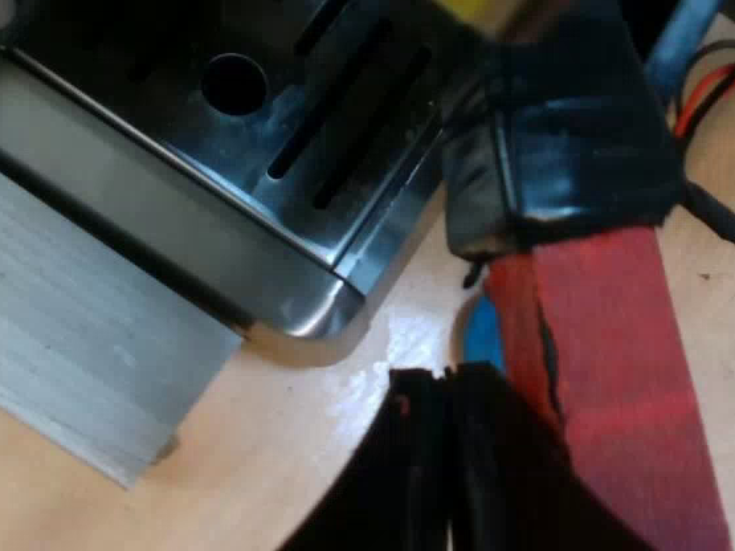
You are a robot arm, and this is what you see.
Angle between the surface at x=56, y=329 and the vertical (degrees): 89
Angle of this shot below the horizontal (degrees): 74
